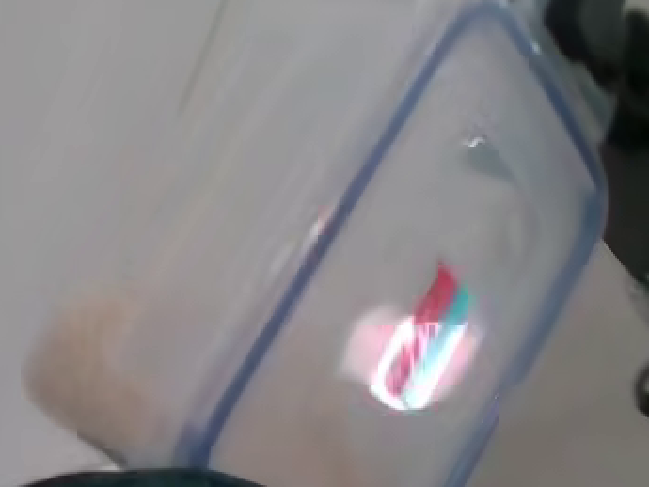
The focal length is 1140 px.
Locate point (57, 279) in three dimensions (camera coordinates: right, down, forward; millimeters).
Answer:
(-140, 19, 591)

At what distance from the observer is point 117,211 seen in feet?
2.024

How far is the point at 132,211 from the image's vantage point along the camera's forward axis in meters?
0.630

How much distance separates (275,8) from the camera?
67.5 centimetres

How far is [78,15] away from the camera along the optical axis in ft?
1.660

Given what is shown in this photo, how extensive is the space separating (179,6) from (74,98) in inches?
3.28

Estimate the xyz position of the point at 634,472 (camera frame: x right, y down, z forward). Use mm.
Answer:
(429, 319, 1637)

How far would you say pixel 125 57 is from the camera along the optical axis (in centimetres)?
55.5

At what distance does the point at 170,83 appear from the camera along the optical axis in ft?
1.989

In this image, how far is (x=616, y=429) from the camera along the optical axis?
1645 mm

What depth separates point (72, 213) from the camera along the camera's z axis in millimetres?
575

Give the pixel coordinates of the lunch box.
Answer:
(371,292)
